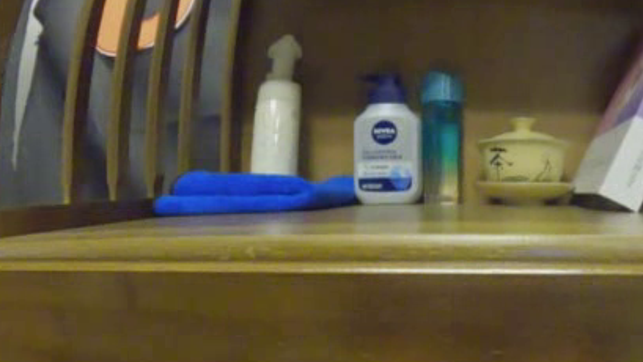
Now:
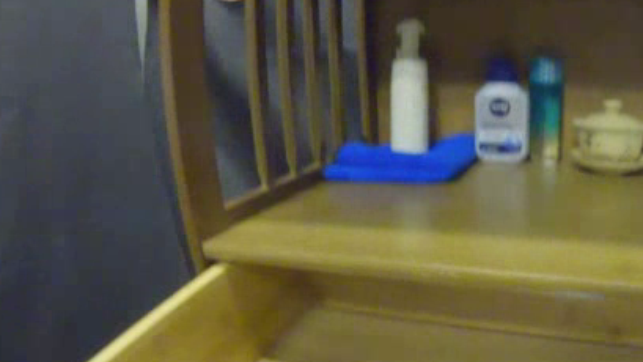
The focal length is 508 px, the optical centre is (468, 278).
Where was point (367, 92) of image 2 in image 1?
[228, 129]
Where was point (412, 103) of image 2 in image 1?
[279, 131]
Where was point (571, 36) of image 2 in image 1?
[471, 54]
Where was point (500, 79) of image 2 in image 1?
[386, 99]
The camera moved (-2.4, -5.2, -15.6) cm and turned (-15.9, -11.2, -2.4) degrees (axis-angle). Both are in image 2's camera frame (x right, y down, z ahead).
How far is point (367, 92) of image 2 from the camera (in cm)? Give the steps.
Same point in image 1: (228, 129)
Lens distortion: too large to triangulate
Estimated depth ~ 60.7 cm
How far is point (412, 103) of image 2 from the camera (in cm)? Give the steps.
Same point in image 1: (279, 131)
Lens distortion: too large to triangulate
Estimated depth ~ 58.0 cm
